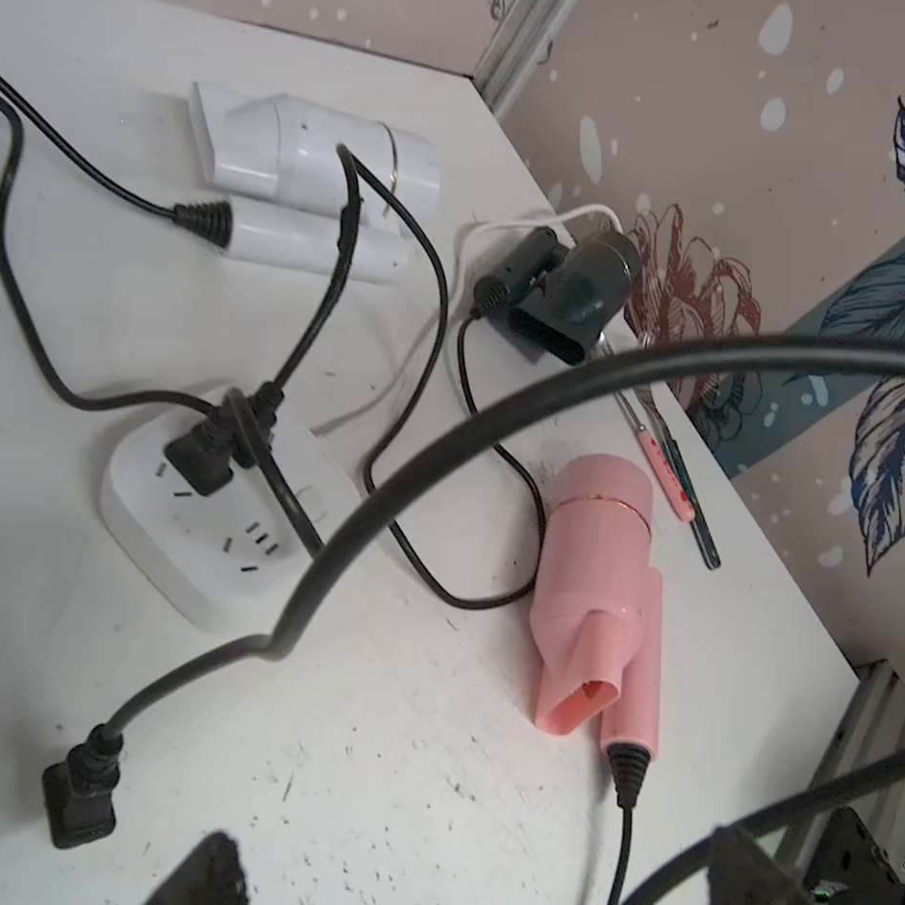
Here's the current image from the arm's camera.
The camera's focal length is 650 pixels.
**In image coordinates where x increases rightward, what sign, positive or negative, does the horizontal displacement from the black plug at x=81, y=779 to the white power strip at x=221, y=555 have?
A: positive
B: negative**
A

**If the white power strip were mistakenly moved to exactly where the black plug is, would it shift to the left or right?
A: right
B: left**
B

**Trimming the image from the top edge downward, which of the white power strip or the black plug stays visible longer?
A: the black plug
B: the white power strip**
A

